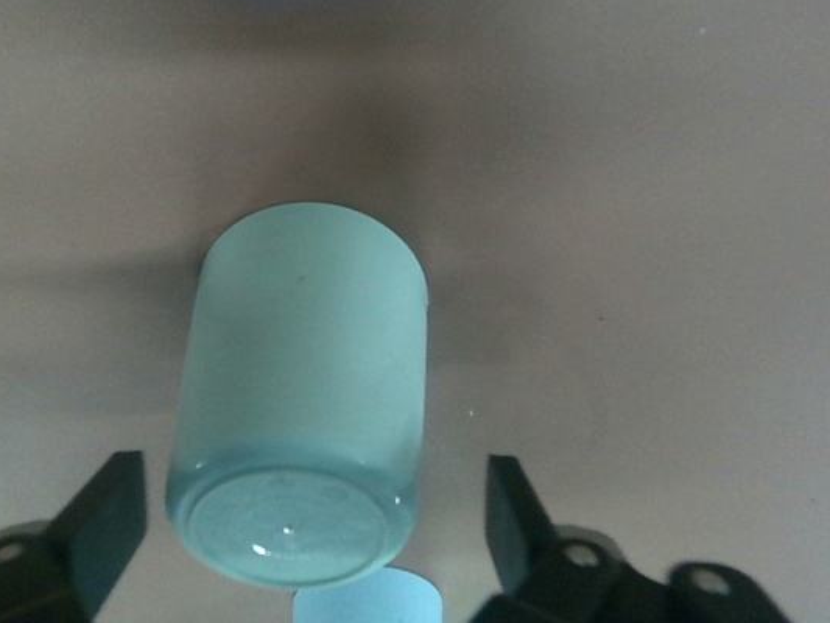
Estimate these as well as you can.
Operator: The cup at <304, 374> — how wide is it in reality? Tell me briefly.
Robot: That'd be about 0.063 m.
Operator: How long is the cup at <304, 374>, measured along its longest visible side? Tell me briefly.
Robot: I make the cup at <304, 374> about 0.103 m.
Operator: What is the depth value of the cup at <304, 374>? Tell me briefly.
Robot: Close to 0.138 m.
